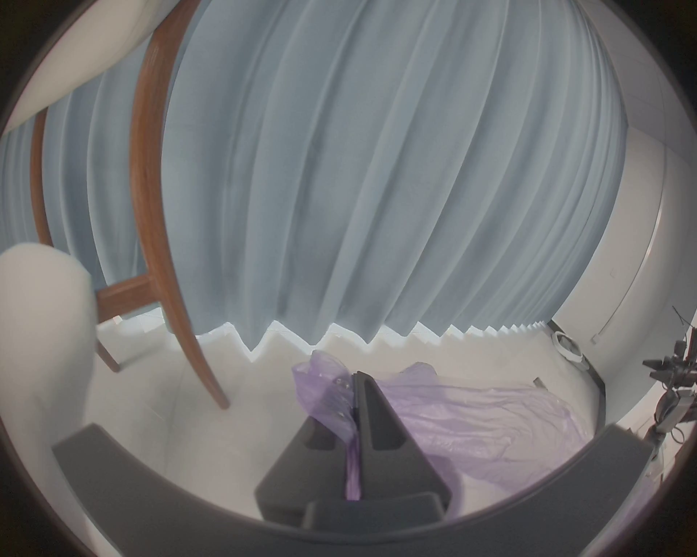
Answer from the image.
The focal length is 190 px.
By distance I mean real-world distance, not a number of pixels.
The distance separating the point at (447, 136) and the point at (229, 395) is roughly 31.5 inches.
The distance separating the point at (388, 157) and the point at (359, 330) is roughly 20.0 inches.
The distance separating the point at (397, 204) and the point at (214, 430) is roughly 27.1 inches.
Comparing how far the point at (447, 136) and the point at (480, 255) are from the camera, the nearer is the point at (447, 136).
